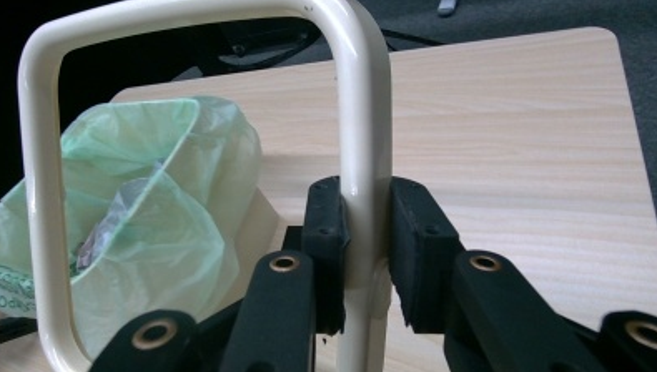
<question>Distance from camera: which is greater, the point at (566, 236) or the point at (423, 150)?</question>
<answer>the point at (423, 150)</answer>
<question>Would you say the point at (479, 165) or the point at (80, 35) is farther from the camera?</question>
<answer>the point at (479, 165)</answer>
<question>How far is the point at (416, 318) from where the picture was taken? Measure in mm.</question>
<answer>80 millimeters</answer>
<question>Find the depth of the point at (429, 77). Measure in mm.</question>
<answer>417 millimeters</answer>
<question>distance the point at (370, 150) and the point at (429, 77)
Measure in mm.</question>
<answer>361 millimeters</answer>
